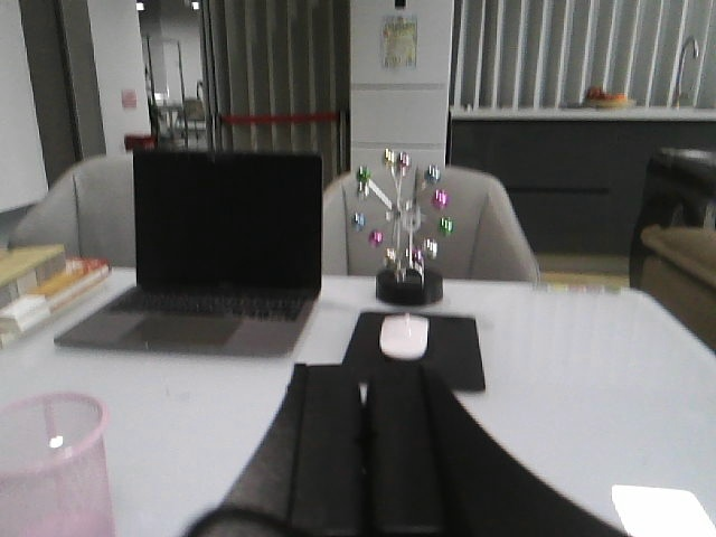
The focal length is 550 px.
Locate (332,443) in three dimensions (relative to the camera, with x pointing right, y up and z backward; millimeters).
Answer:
(-3, -30, -87)

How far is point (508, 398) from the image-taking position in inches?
22.73

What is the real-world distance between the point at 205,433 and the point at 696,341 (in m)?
0.611

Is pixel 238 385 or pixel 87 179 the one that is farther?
pixel 87 179

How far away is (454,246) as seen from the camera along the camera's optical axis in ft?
3.524

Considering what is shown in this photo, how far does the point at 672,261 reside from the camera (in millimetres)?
1519

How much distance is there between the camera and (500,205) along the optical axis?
1.044 meters

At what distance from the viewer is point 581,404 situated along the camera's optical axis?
0.568 metres

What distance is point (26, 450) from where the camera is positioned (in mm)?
387

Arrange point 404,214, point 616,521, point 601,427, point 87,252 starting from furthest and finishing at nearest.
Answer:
point 87,252 → point 404,214 → point 601,427 → point 616,521

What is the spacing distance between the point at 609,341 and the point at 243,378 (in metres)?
0.462

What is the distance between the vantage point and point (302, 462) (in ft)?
0.271

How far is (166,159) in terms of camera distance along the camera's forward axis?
0.856 m

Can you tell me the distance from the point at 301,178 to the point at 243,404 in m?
0.384

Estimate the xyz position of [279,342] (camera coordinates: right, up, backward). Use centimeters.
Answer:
(-9.3, -10.8, -68.3)

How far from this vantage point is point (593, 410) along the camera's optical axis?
0.558m

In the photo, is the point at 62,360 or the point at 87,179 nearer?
the point at 62,360

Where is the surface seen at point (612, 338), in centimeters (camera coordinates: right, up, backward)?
(33.5, -10.7, -71.9)

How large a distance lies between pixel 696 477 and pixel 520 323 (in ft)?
1.053

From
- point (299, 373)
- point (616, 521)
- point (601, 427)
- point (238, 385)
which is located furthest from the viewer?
point (238, 385)

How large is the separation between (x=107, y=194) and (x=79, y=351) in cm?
67.5

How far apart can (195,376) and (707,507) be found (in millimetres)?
493

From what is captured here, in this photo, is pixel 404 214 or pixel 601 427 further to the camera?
pixel 404 214
